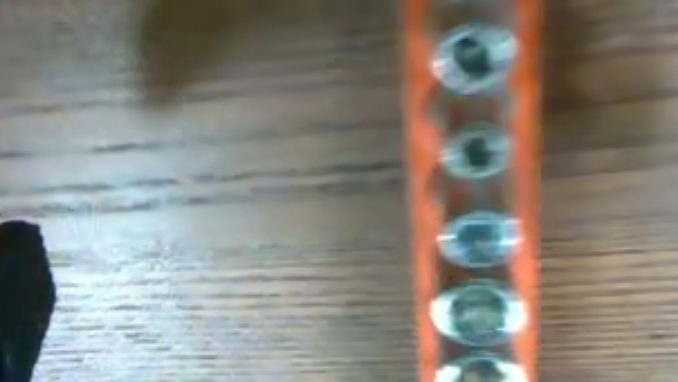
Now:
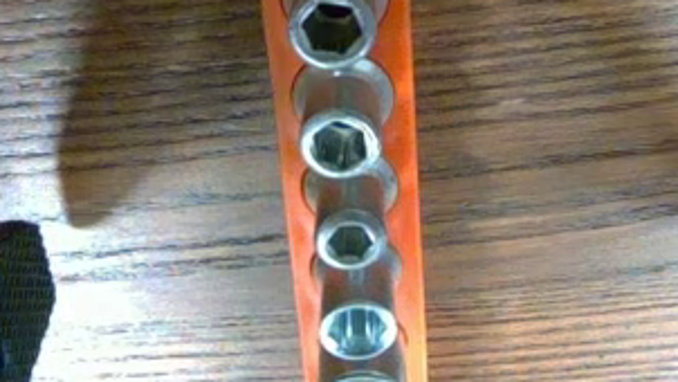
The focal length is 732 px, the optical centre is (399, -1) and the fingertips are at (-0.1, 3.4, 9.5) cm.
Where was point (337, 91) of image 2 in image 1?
[467, 11]
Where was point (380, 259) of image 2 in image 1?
[499, 174]
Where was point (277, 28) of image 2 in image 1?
out of view
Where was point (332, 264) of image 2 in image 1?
[456, 174]
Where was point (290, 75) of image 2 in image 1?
out of view
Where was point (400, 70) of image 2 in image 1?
out of view
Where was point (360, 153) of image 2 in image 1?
[485, 70]
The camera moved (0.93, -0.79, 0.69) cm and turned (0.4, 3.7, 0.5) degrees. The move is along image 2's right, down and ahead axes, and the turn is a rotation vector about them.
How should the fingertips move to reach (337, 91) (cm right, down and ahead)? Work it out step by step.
Match in image 1: (467, 11)
Lens distortion: small
Corrected for the turn = (467, 11) rotated by (-0.4, -3.7, -0.5) degrees = (420, 16)
Shift in x = 420 - 337 = 83 px
Pixels from centre = 420 - 399 = 21 px
Depth = (focal length × move right - pixels from centre × move ahead) / shift = (732 × 0.93 - 21 × 0.69) / 83 = (680.76 - 14.49) / 83 = 666.27 / 83 = 8.0 cm
Right of the camera = (x - centre x) × depth / focal length = (337 - 399) × 8.0 / 732 = -0.7 cm
Down from the camera = (y - centre y) × depth / focal length = (91 - (-1)) × 8.0 / 732 = 1.0 cm
From the fingertips = (right, down, depth) - fingertips = (-0.7, 1.0, 8.0) - (-0.1, 3.4, 9.5) = (-0.6, -2.4, -1.5) cm
Would closing now pinch that exact spot? no
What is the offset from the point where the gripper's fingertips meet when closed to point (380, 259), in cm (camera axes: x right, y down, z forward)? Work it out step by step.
Match in image 1: (499, 174)
Lens distortion: small
Corrected for the turn = (499, 174) rotated by (-0.4, -3.7, -0.5) degrees = (453, 178)
Shift in y = 178 - 259 = -81 px
Pixels from centre = 178 - (-1) = 179 px
Depth = (focal length × move down - pixels from centre × move ahead) / shift = (732 × (-0.79) - 179 × 0.69) / (-81) = (-578.28 - 123.51) / (-81) = -701.79 / (-81) = 8.7 cm
Right of the camera = (x - centre x) × depth / focal length = (380 - 399) × 8.7 / 732 = -0.2 cm
Down from the camera = (y - centre y) × depth / focal length = (259 - (-1)) × 8.7 / 732 = 3.1 cm
From the fingertips = (right, down, depth) - fingertips = (-0.2, 3.1, 8.7) - (-0.1, 3.4, 9.5) = (-0.1, -0.3, -0.8) cm
Would closing now pinch that exact spot? yes
